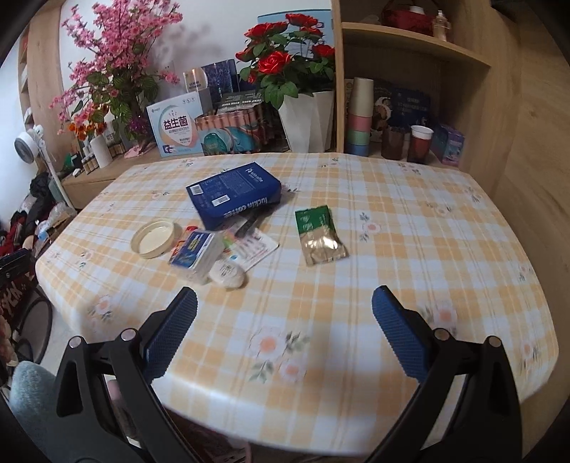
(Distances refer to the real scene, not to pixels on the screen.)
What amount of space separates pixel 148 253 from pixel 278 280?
0.219 m

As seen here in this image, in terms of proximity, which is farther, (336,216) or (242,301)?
(336,216)

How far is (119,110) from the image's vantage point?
782mm

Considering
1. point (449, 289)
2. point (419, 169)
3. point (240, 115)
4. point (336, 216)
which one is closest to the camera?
point (449, 289)

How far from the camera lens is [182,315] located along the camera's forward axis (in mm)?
90

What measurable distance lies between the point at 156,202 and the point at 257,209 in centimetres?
27.3

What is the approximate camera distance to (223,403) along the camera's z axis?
0.158 metres

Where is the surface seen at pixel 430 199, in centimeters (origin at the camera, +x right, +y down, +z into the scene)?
(29.5, -5.8, 37.7)

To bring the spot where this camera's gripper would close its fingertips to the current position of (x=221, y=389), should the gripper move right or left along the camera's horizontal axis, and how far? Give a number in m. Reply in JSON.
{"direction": "left", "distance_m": 0.065}

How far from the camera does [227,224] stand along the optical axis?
0.351 metres

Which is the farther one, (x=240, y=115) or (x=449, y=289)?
(x=240, y=115)

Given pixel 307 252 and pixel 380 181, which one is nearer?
pixel 307 252

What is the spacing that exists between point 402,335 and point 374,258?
0.729ft

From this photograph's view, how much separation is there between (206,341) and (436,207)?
44.3cm

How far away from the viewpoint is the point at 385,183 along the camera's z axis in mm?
428

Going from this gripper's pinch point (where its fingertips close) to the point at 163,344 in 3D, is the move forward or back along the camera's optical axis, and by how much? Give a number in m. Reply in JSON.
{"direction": "back", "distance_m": 0.060}

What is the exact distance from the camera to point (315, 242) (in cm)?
30.1

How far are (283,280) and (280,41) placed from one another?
0.493 meters

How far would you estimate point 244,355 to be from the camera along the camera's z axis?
199 millimetres

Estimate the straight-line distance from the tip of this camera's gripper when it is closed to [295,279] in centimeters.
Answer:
14.4

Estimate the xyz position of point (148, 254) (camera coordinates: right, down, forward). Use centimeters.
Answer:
(-22.4, 4.3, 30.7)

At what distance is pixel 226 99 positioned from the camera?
0.682 meters

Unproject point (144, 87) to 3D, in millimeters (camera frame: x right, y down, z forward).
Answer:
(-697, -695, 743)

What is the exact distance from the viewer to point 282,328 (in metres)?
0.221

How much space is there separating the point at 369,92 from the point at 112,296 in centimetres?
70.2

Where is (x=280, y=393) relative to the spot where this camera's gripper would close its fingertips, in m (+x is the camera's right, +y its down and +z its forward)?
(-0.006, 0.121, 0.037)

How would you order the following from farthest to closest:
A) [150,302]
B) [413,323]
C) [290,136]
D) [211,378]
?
[290,136] > [150,302] > [211,378] > [413,323]
